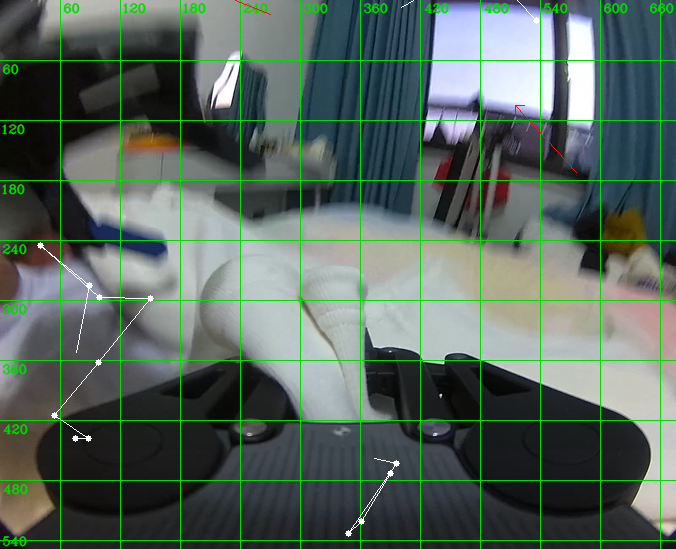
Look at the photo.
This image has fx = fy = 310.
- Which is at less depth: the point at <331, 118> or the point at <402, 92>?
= point at <402, 92>
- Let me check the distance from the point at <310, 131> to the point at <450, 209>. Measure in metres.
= 1.46
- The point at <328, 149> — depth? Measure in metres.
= 1.87
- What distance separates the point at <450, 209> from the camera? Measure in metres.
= 0.99
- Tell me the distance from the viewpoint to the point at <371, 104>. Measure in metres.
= 1.76
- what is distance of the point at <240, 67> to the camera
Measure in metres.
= 1.49
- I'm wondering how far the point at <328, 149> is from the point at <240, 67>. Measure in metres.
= 0.76
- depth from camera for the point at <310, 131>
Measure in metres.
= 2.06
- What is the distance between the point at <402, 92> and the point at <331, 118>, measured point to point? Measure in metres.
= 0.54
